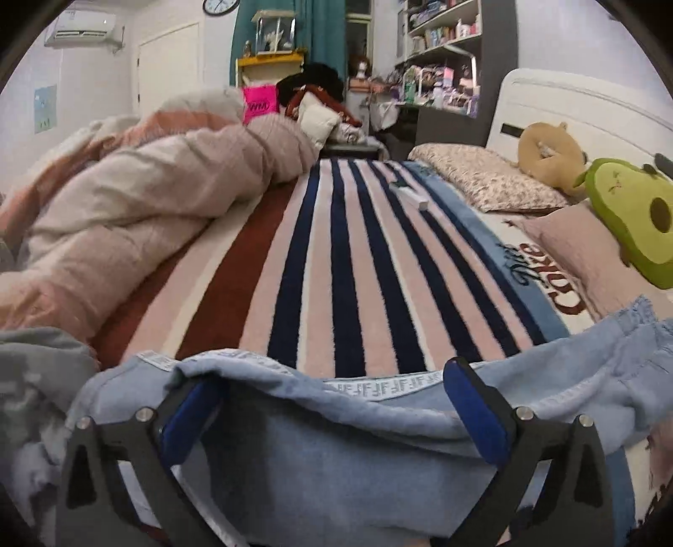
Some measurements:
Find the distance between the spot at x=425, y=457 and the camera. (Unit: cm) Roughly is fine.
16 cm
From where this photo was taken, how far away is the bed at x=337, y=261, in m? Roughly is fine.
0.40 m
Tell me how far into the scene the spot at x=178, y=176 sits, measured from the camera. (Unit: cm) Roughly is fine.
35 cm
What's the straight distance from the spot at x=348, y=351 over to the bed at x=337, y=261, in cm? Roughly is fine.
17 cm
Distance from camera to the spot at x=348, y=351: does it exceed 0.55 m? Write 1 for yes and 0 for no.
0
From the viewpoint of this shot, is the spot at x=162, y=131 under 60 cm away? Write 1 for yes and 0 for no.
1
